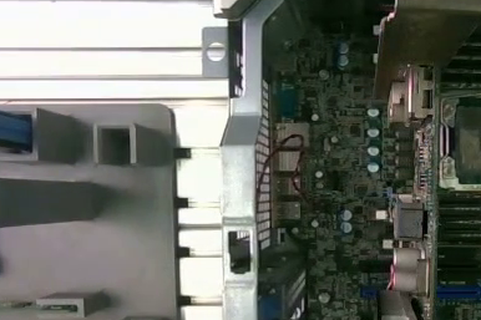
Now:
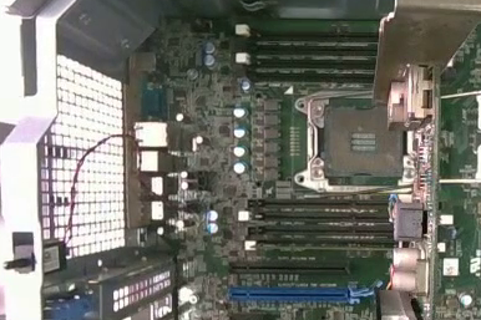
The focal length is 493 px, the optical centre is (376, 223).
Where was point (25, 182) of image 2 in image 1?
[244, 182]
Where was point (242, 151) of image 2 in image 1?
[376, 150]
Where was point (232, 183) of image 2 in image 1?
[363, 183]
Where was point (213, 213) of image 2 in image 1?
[347, 212]
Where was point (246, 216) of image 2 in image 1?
[383, 215]
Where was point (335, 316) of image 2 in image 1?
[464, 314]
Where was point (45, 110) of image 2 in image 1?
[252, 111]
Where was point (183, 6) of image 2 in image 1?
[324, 8]
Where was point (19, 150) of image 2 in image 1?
[239, 152]
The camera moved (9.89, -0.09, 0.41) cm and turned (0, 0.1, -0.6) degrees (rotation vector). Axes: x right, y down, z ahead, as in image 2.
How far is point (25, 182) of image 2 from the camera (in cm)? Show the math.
In image 1: (244, 182)
Lens distortion: too large to triangulate
Depth ≈ 22.1 cm
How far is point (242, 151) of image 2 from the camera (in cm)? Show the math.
In image 1: (376, 150)
Lens distortion: small
Without the rotation = (376, 150) rotated by (0, -0.1, 0.6) degrees = (376, 150)
Disparity in x = 376 - 242 = 134 px
Pixels from centre = 376 - 376 = 0 px
Depth = (focal length * move right - pixels from centre * move ahead) / disparity = (493 * 9.89 - 0 * 0.41) / 134 = (4875.77 - 0) / 134 = 4875.77 / 134 = 36.4 cm
